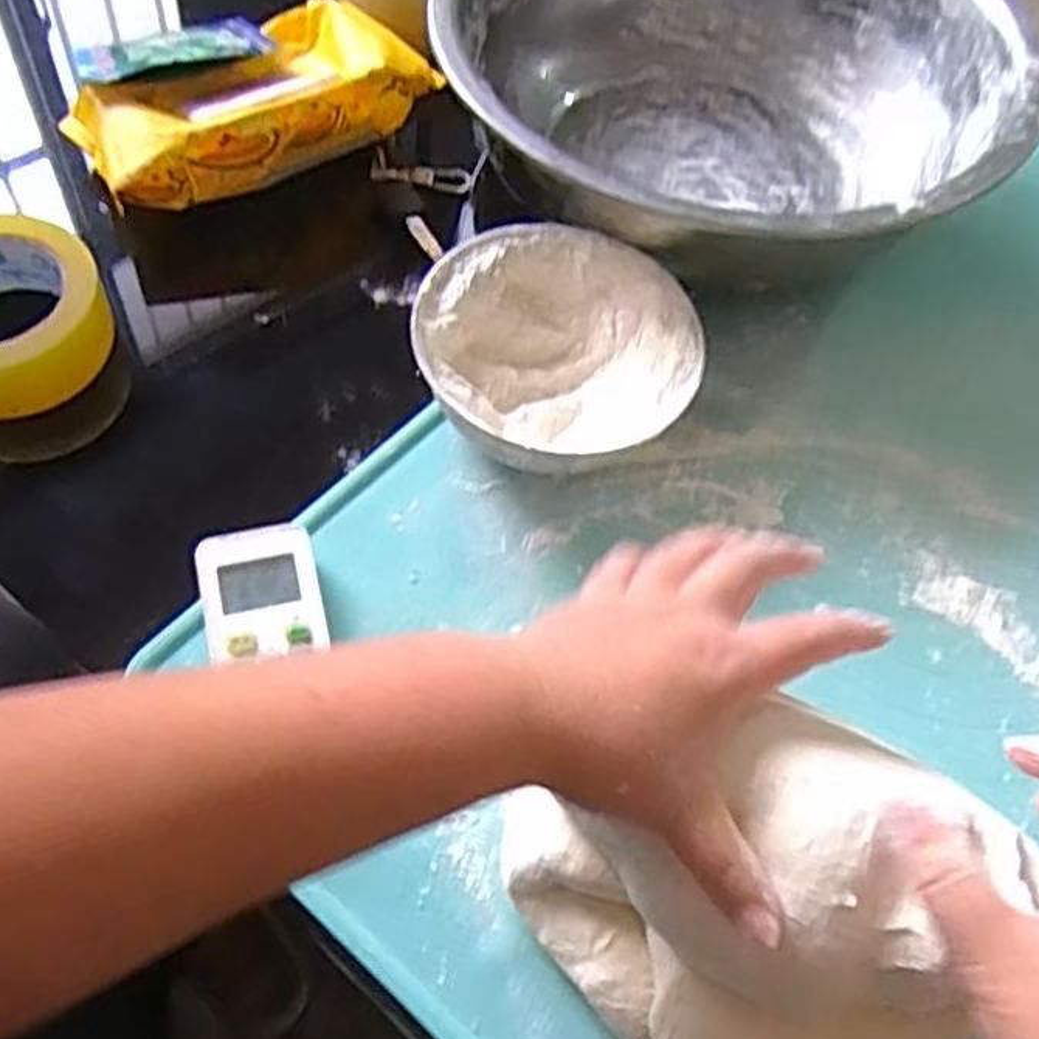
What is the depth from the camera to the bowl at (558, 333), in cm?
52.5
